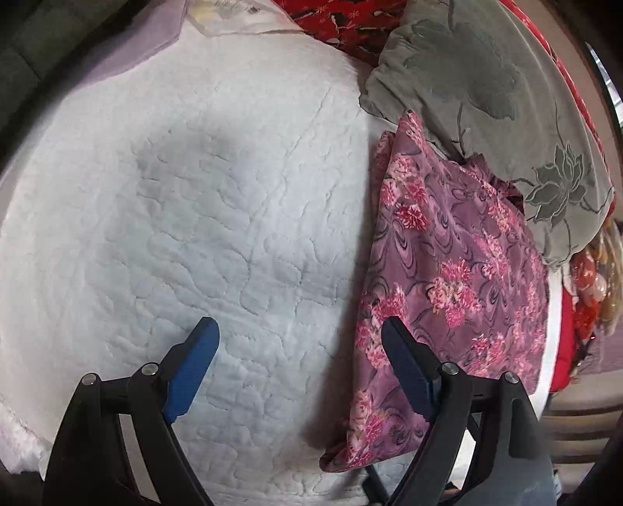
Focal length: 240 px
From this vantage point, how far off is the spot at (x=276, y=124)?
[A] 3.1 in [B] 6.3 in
B
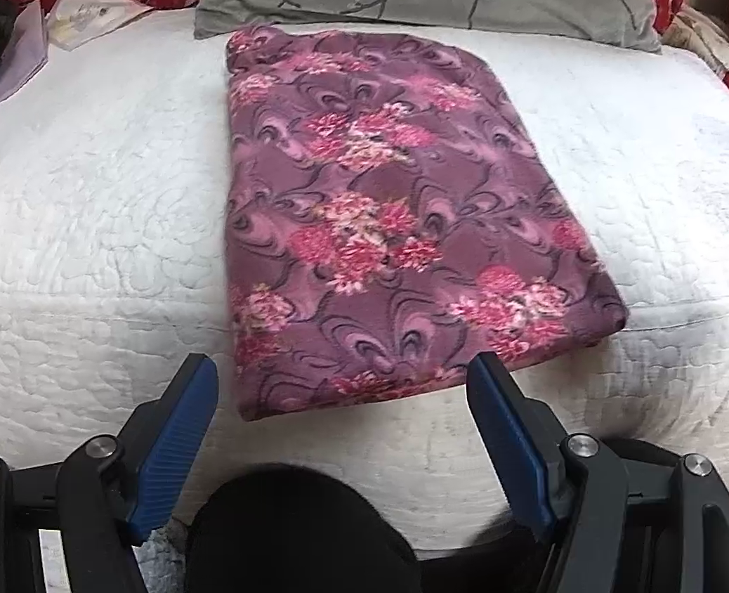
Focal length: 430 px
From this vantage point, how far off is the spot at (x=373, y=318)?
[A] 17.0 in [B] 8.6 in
B
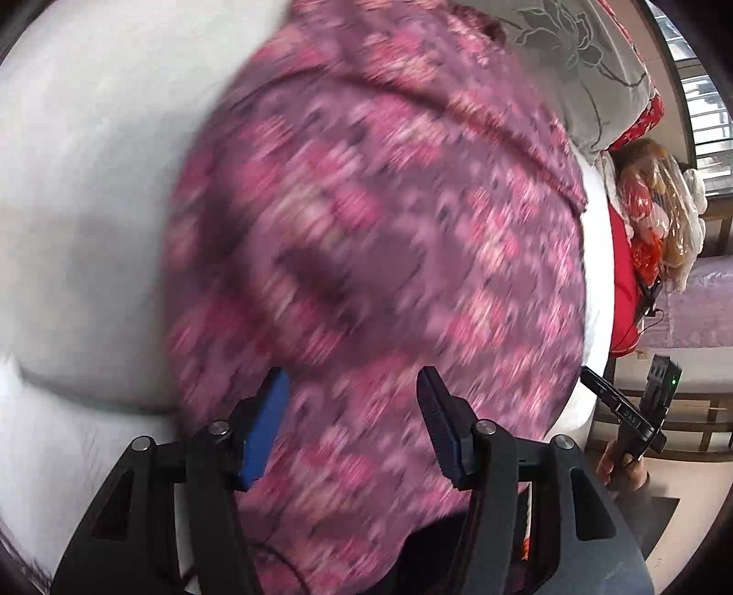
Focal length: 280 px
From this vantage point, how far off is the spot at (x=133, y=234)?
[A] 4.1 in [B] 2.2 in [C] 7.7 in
A
